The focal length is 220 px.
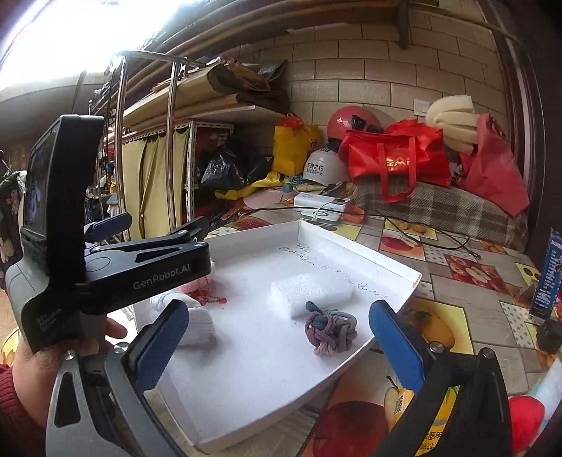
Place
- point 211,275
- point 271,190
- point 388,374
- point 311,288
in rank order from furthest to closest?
1. point 271,190
2. point 211,275
3. point 311,288
4. point 388,374

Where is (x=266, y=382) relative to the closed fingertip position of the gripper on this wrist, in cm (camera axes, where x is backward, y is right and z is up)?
(-2.2, -1.1, -8.3)

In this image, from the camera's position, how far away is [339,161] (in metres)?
0.843

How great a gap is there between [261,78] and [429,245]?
0.981 meters

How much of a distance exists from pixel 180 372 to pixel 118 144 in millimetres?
764

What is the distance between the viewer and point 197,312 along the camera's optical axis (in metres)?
0.181

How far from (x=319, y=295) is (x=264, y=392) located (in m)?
0.125

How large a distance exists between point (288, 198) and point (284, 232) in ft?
1.598

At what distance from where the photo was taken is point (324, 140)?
3.363ft

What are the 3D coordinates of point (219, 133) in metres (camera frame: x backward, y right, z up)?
(-1.071, -0.325, 0.584)

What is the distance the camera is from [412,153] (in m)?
0.564

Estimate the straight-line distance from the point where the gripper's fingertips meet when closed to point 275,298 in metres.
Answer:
0.132

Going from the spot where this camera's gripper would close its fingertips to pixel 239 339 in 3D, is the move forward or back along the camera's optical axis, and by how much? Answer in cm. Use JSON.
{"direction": "forward", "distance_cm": 6.4}

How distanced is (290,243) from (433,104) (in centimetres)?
77.9

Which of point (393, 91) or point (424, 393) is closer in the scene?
point (424, 393)

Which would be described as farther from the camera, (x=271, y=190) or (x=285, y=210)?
(x=271, y=190)

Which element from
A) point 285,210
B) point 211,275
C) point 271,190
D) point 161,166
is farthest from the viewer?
point 161,166

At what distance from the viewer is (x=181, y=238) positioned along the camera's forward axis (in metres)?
0.132

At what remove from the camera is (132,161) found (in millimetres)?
1229

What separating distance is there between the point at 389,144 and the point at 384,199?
0.653ft

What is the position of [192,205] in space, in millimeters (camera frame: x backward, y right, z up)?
(-1035, -438, 170)

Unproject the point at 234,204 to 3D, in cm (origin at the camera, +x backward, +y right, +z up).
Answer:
(-112.0, -23.2, 18.2)

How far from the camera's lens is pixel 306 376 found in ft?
0.518

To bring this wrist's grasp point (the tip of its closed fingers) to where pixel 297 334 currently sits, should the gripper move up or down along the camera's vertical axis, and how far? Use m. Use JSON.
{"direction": "down", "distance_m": 0.061}

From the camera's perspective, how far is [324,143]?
1.016m

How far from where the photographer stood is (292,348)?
0.615 feet

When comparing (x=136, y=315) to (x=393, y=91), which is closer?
(x=136, y=315)
